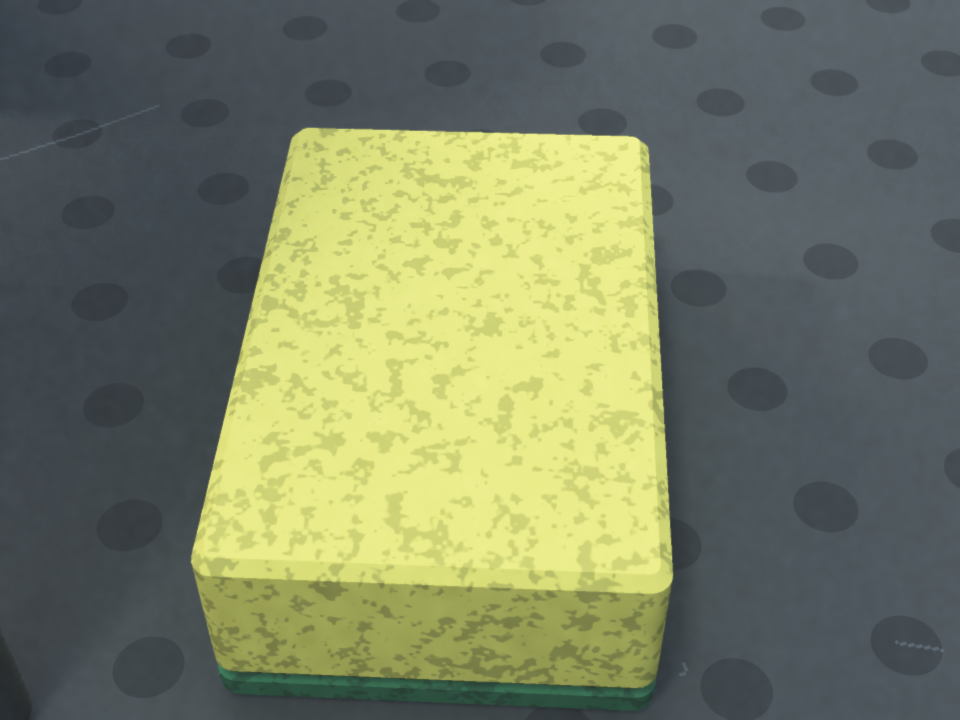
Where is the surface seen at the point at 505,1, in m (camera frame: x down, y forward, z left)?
(-0.098, 0.381, -0.007)

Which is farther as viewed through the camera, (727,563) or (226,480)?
(727,563)

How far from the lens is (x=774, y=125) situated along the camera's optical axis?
34.0 centimetres

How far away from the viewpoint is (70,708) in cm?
22.8

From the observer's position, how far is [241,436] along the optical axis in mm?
222

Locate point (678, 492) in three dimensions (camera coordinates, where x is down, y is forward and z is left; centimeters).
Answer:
(2.5, 26.0, -3.7)

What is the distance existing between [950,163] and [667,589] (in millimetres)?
171

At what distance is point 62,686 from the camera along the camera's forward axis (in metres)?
0.231

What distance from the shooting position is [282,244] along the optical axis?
25.5cm

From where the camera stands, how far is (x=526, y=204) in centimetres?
26.3

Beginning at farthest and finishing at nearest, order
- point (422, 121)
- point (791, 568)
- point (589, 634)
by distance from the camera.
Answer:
point (422, 121)
point (791, 568)
point (589, 634)

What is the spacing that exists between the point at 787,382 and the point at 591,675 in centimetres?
8.7

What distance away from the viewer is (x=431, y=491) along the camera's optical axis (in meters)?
0.214

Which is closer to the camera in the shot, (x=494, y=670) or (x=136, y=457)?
(x=494, y=670)

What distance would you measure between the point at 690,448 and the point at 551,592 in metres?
0.072

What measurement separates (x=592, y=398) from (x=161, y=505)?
8.6 cm

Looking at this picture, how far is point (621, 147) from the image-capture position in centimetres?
27.5
